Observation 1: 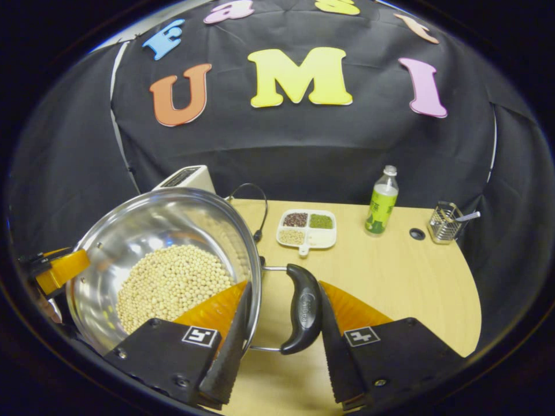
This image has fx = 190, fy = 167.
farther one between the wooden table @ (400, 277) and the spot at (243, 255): The wooden table @ (400, 277)
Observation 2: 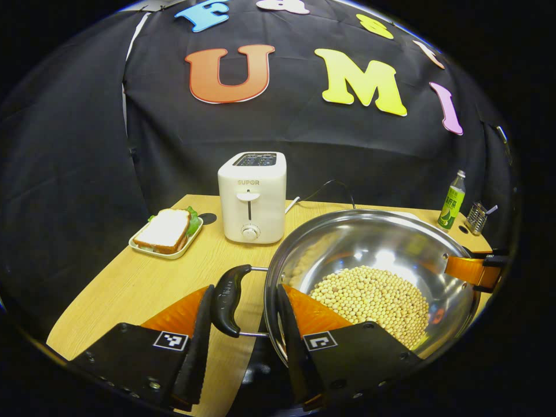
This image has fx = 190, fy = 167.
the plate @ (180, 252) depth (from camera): 29.1 cm
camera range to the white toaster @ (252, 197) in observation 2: 29.8 cm
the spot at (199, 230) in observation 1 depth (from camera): 22.1 cm
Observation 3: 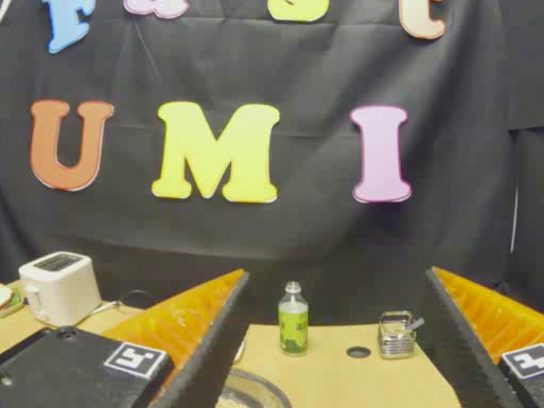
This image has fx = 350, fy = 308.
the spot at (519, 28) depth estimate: 72.7 cm
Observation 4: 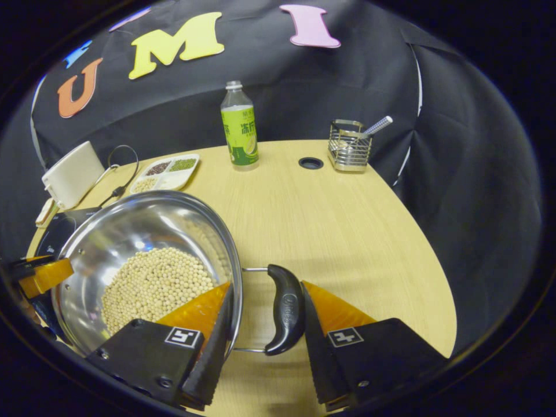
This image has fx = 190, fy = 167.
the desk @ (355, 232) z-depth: 24.9 cm
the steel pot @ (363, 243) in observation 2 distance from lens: 24.9 cm
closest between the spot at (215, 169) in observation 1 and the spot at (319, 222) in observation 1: The spot at (319, 222) in observation 1
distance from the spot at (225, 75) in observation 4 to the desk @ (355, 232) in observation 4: 61.6 cm
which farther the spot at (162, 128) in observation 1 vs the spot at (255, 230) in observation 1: The spot at (162, 128) in observation 1
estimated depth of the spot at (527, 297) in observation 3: 73.4 cm
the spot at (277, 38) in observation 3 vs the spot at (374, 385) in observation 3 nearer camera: The spot at (374, 385) in observation 3
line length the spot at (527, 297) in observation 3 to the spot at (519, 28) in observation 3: 95.1 cm
